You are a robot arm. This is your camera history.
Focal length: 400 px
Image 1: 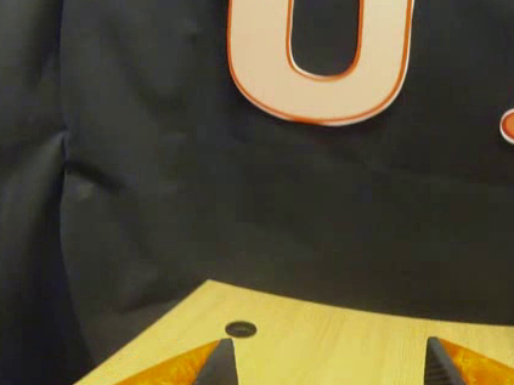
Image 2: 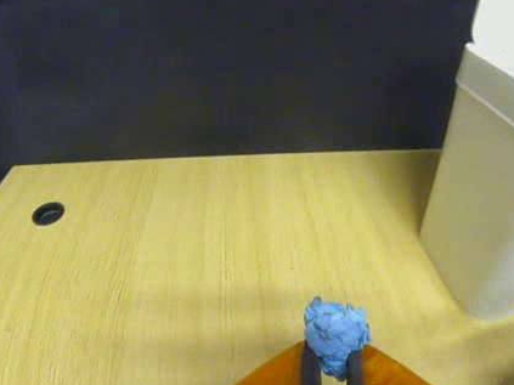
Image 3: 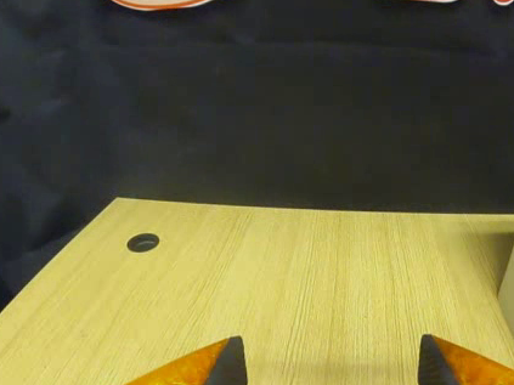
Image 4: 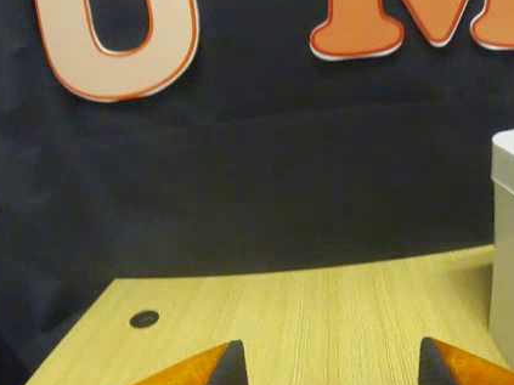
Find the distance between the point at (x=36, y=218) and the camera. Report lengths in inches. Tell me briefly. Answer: Estimated at 26.8 inches.
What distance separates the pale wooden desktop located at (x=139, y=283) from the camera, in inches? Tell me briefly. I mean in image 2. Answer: 16.5 inches from the camera.
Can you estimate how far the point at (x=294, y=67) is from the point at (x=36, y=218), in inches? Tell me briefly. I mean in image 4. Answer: roughly 22.7 inches
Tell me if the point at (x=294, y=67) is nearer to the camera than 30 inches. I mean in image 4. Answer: yep
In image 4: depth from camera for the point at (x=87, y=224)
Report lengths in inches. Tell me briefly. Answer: Estimated at 26.6 inches.
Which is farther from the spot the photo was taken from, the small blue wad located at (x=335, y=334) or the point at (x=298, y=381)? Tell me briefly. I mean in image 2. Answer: Probably the small blue wad located at (x=335, y=334).
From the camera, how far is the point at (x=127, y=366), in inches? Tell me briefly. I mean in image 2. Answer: Around 13.2 inches.
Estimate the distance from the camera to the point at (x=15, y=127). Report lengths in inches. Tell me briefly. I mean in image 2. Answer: About 21.4 inches from the camera.
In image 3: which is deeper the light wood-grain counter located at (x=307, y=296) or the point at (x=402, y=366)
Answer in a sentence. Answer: I think the light wood-grain counter located at (x=307, y=296).
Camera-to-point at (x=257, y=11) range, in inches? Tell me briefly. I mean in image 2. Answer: Depth: 16.9 inches.
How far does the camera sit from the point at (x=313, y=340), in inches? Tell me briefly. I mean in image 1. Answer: 22.7 inches from the camera.
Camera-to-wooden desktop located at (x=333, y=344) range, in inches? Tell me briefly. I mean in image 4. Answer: Close to 18.3 inches.
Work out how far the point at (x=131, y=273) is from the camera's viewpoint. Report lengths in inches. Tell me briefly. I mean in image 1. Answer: 29.8 inches from the camera.
